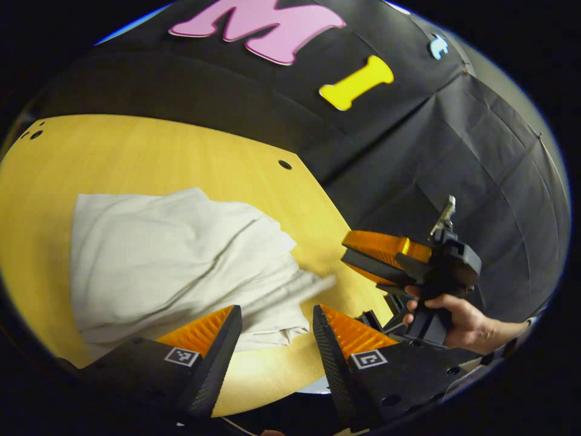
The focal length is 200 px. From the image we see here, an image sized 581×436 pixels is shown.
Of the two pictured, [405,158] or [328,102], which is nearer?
[328,102]

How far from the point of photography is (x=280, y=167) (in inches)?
23.81

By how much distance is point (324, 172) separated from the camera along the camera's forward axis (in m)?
0.870

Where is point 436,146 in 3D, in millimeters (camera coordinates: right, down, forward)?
(597, -333, 572)

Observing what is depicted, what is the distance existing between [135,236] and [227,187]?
25.0cm

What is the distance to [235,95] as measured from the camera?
393 mm

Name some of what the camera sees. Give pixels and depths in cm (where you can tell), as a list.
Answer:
- pale off-white trousers [172, 260]
- yellow wooden table [135, 157]: 27.9 cm

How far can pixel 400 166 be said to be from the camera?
707mm

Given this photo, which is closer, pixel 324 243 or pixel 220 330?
pixel 220 330

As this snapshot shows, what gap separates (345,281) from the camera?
1.420 ft

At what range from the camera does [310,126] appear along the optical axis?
0.592 m

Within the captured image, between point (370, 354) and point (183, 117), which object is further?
point (183, 117)

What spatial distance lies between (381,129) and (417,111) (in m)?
0.203

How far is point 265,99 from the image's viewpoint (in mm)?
433

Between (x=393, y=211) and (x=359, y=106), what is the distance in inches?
20.49

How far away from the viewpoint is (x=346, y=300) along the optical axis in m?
0.388

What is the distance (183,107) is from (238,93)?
0.155 metres

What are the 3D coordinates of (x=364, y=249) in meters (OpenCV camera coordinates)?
(0.099, 0.048, 0.243)
